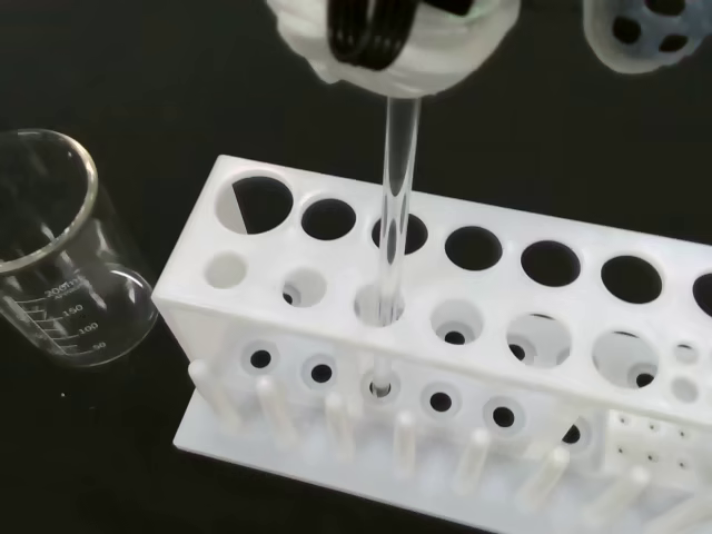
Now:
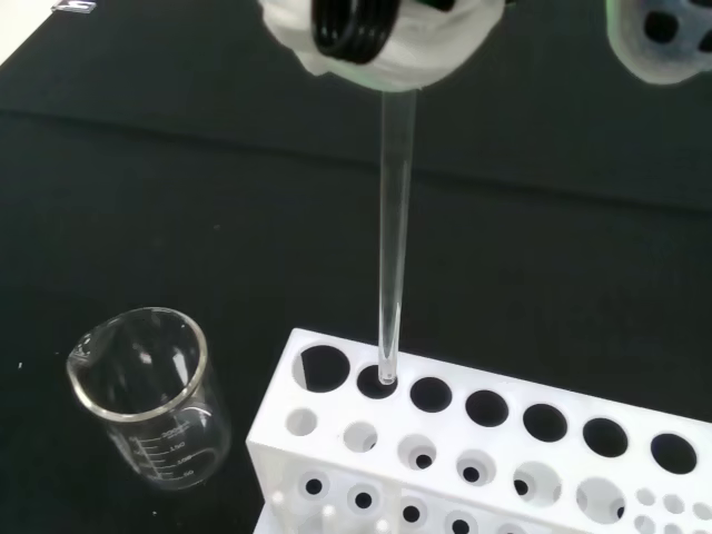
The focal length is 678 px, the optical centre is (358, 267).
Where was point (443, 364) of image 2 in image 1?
[416, 194]
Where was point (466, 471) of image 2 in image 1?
[447, 329]
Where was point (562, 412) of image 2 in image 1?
[574, 249]
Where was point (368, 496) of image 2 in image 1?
[328, 367]
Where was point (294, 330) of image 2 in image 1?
[220, 158]
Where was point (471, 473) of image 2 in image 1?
[453, 332]
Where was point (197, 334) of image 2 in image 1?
[81, 159]
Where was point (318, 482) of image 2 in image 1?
[265, 352]
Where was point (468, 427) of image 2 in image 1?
[449, 272]
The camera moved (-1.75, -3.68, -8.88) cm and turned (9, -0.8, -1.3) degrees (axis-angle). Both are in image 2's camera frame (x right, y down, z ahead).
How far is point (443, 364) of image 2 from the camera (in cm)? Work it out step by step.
Same point in image 1: (416, 194)
Lens distortion: small
With the camera's turn undone = (416, 194) rotated by (-9, 0.8, 1.3) degrees = (426, 302)
Disparity in y = 302 − 364 = -62 px
Pixels from centre = 302 − 267 = 35 px
Depth = (focal length × move down − pixels from centre × move ahead) ÷ disparity = (678 × (-3.68) − 35 × (-8.88)) ÷ (-62) = (-2495.04 − (-310.8)) ÷ (-62) = -2184.24 ÷ (-62) = 35.2 cm
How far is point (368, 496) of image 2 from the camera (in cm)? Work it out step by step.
Same point in image 1: (328, 367)
Lens distortion: small
With the camera's turn undone = (328, 367) rotated by (-9, 0.8, 1.3) degrees = (333, 479)
Disparity in x = 333 − 368 = -35 px
Pixels from centre = 333 − 358 = -25 px
Depth = (focal length × move right − pixels from centre × move ahead) ÷ disparity = (678 × (-1.75) − (-25) × (-8.88)) ÷ (-35) = (-1186.5 − 222) ÷ (-35) = -1408.5 ÷ (-35) = 40.2 cm
